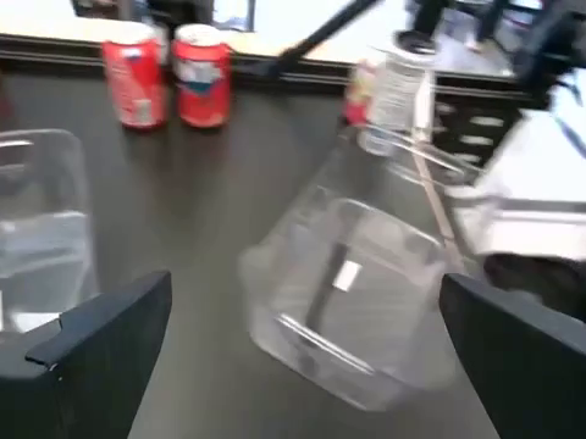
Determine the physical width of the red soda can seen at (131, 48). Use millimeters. 67 millimetres
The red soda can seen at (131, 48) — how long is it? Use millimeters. 131 millimetres
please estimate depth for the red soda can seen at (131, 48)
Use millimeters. 469 millimetres
